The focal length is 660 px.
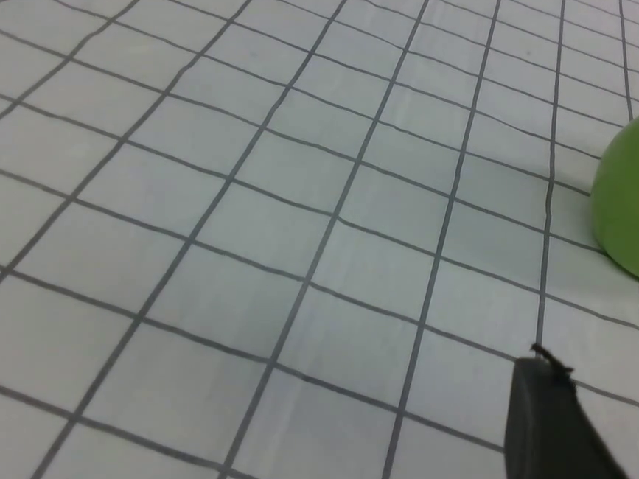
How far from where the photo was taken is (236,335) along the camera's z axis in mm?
240

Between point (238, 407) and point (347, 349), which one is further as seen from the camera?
point (347, 349)

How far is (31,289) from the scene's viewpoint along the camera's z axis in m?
0.236

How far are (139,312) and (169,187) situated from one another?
6.4 centimetres

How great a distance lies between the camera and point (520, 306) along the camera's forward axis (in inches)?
10.92

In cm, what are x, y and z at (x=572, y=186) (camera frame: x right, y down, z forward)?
(13.3, -2.8, 34.3)

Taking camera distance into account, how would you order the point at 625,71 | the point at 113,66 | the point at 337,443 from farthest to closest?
the point at 625,71 → the point at 113,66 → the point at 337,443

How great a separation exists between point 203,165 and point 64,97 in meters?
0.070

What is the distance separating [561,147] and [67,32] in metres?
0.264

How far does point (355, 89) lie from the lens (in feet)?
1.176

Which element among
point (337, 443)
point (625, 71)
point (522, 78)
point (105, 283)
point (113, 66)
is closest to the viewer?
point (337, 443)

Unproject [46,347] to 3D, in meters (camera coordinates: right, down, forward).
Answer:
(-0.088, 0.035, 0.223)

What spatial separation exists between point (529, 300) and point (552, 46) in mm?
237

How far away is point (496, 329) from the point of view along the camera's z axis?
26.6cm

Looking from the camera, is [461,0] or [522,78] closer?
[522,78]

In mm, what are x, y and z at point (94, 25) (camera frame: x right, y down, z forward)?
(-112, -108, 343)

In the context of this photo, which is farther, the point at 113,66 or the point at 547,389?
the point at 113,66

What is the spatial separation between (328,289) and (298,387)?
4.6 centimetres

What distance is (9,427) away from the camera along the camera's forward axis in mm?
204

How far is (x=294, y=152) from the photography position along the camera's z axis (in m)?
0.313

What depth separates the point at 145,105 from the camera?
31.2 centimetres

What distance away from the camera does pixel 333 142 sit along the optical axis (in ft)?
1.064

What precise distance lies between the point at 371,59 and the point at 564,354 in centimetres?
20.3
